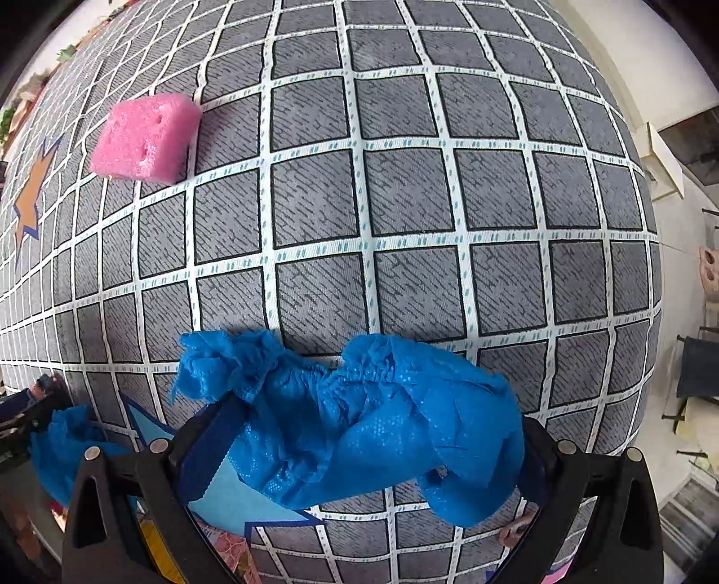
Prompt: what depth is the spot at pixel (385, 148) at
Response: about 112 millimeters

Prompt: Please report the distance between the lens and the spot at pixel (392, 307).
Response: about 121 millimeters

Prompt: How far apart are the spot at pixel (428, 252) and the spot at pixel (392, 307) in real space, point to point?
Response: about 29 millimeters

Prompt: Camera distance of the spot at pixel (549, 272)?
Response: about 115 millimeters

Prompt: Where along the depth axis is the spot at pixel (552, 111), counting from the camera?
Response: about 101 millimeters

